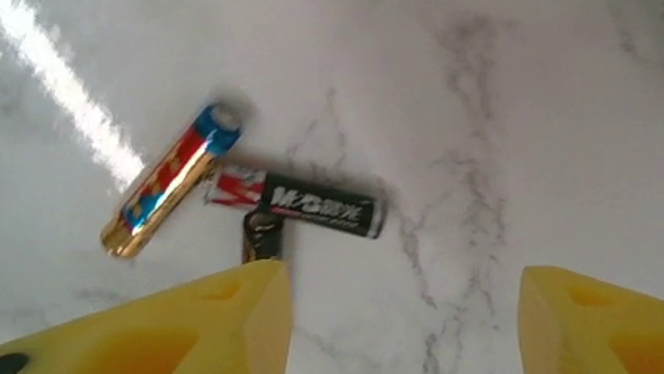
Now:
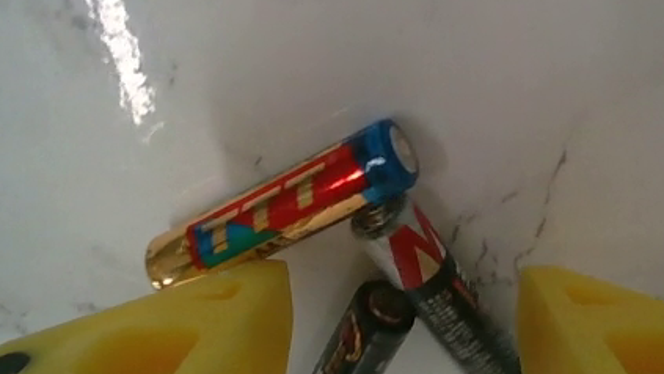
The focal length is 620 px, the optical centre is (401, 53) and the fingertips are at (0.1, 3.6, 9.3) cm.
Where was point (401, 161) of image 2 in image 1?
[224, 127]
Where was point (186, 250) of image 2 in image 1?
[122, 226]
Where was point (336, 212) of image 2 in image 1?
[195, 172]
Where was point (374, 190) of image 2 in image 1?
[214, 148]
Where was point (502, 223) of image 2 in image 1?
[316, 145]
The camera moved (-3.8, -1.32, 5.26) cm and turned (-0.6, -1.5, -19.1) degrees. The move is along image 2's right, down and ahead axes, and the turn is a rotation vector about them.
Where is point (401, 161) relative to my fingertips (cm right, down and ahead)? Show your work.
Match in image 1: (224, 127)
Lens distortion: small
With the camera's turn undone = (224, 127) rotated by (0.6, 1.5, 19.1) degrees = (228, 61)
Parallax in x = 228 - 401 = -173 px
Pixels from centre = 228 - 401 = -173 px
Depth = (focal length * move right - pixels from centre * move ahead) / parallax = (620 * (-3.8) - (-173) * 5.26) / (-173) = (-2356 - (-909.98)) / (-173) = -1446.02 / (-173) = 8.4 cm
Right of the camera = (x - centre x) * depth / focal length = (401 - 401) * 8.4 / 620 = 0.0 cm
Down from the camera = (y - centre y) * depth / focal length = (161 - 53) * 8.4 / 620 = 1.5 cm
Offset = (right, down, depth) - fingertips = (0.0, 1.5, 8.4) - (0.1, 3.6, 9.3) = (-0.1, -2.1, -0.9) cm
Between the fingers? no
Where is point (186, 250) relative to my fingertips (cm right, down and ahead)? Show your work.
Match in image 1: (122, 226)
Lens distortion: small
With the camera's turn undone = (122, 226) rotated by (0.6, 1.5, 19.1) degrees = (102, 120)
Parallax in y = 120 - 250 = -130 px
Pixels from centre = 120 - 53 = 67 px
Depth = (focal length * move down - pixels from centre * move ahead) / parallax = (620 * (-1.32) - 67 * 5.26) / (-130) = (-818.4 - 352.42) / (-130) = -1170.82 / (-130) = 9.0 cm
Right of the camera = (x - centre x) * depth / focal length = (186 - 401) * 9.0 / 620 = -3.1 cm
Down from the camera = (y - centre y) * depth / focal length = (250 - 53) * 9.0 / 620 = 2.9 cm
Offset = (right, down, depth) - fingertips = (-3.1, 2.9, 9.0) - (0.1, 3.6, 9.3) = (-3.2, -0.7, -0.3) cm
Between the fingers? maybe
